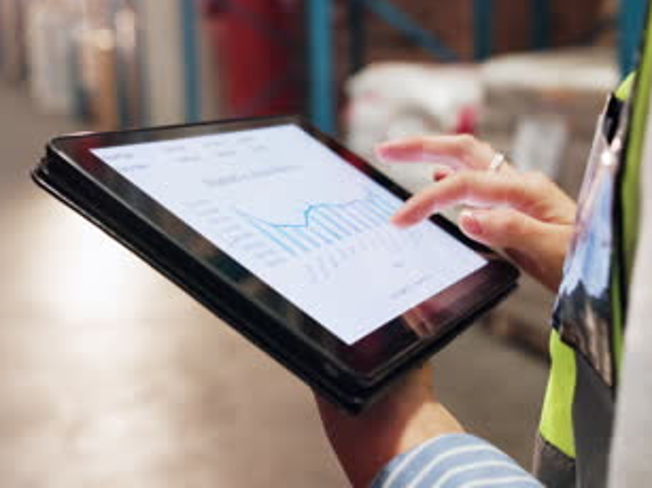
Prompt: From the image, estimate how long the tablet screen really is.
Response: 184 millimetres.

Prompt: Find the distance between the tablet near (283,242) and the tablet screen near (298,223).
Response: 26 millimetres.

